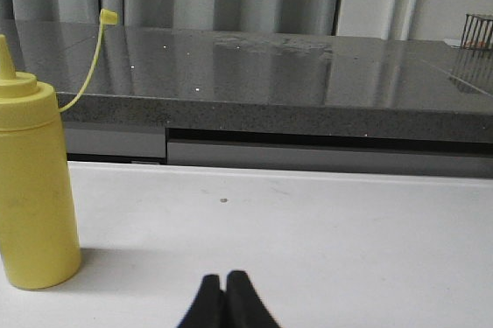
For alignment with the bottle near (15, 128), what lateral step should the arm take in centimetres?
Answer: left 15 centimeters
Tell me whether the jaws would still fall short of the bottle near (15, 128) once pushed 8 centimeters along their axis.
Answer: yep
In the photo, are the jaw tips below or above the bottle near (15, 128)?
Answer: below
